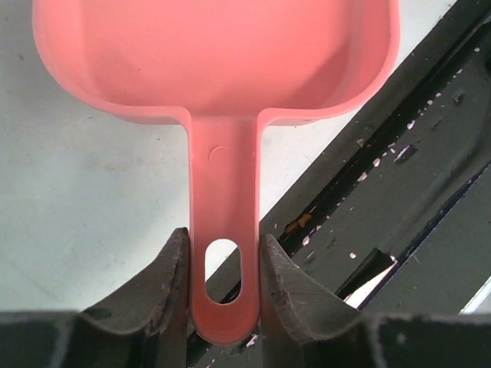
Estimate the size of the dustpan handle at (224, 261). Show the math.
Actual size ≈ 7.7 cm
Edges: (224, 118), (224, 343)
Size in the image = 343 - 118 = 225 px
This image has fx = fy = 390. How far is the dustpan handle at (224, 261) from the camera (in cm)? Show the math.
Depth = focal length × actual size / size in the image = 390 × 7.7 / 225 = 13.3 cm
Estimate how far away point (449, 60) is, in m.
0.256
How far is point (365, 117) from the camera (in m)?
0.250
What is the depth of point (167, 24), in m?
0.165
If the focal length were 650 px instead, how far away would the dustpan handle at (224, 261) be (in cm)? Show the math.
Depth = focal length × actual size / size in the image = 650 × 7.7 / 225 = 22.2 cm
